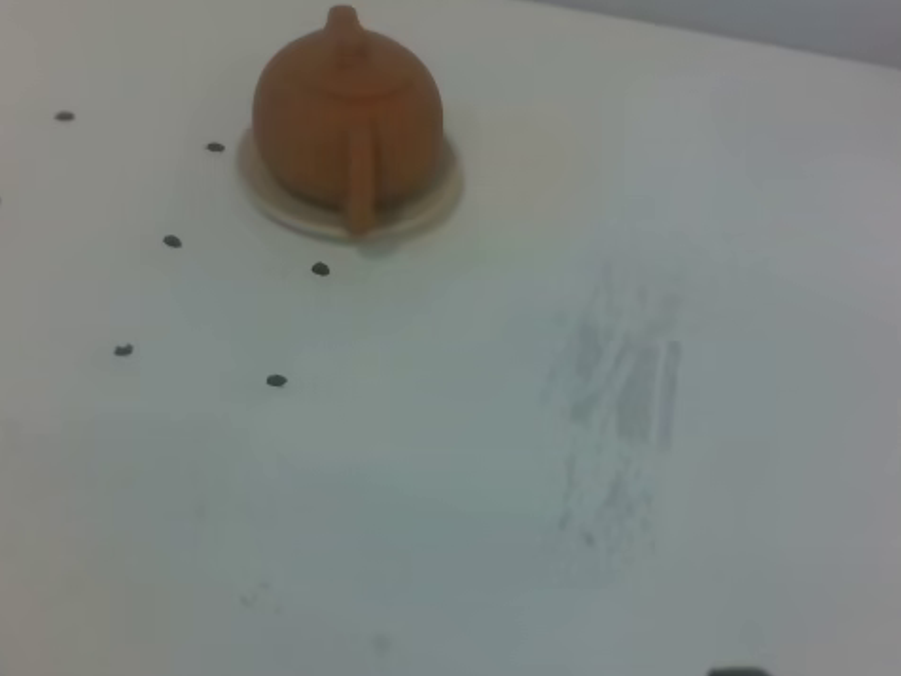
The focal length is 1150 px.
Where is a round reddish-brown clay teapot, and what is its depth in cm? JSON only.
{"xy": [347, 108], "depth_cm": 50.2}
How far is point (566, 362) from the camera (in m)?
0.491
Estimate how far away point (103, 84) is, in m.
0.583
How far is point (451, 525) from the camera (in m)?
0.433
